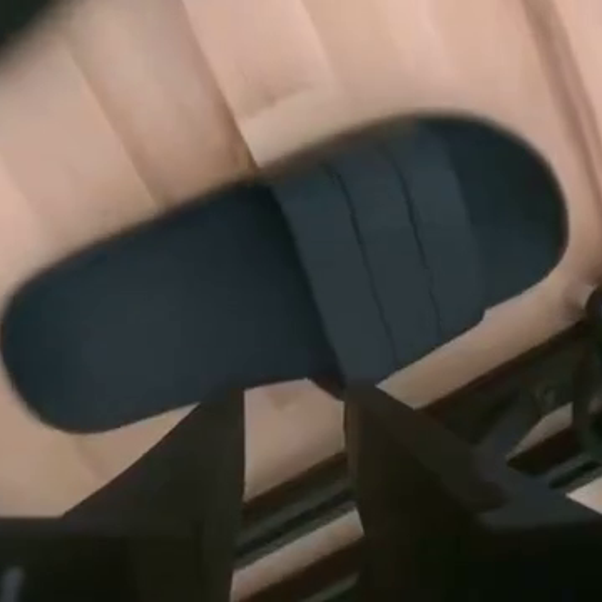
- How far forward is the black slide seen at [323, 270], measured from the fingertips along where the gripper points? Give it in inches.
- 4.1 in.
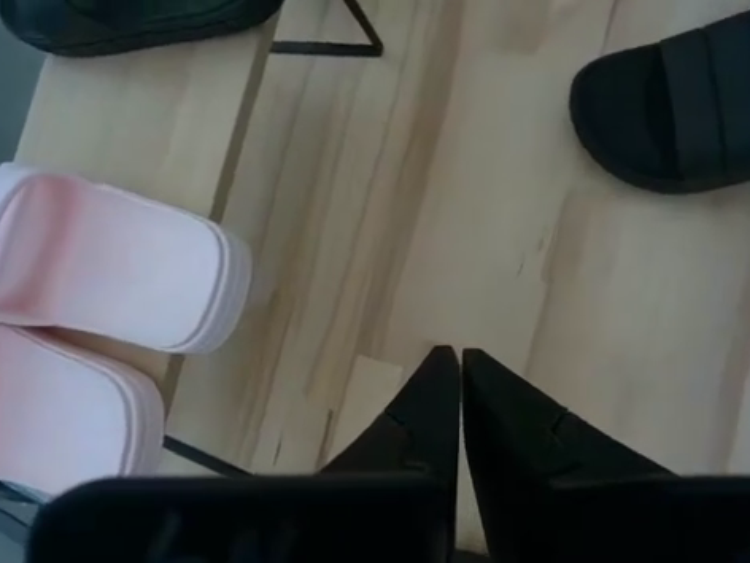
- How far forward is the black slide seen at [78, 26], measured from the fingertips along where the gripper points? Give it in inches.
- 10.8 in.
